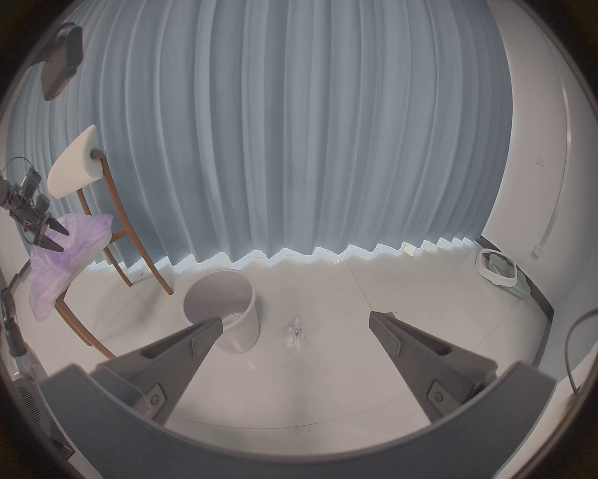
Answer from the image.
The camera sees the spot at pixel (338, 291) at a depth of 73 cm.
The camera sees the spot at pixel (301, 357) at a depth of 48 cm.
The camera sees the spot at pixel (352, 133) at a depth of 59 cm.
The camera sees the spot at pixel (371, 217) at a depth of 84 cm.
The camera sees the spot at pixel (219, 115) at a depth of 49 cm.
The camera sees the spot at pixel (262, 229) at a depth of 81 cm.
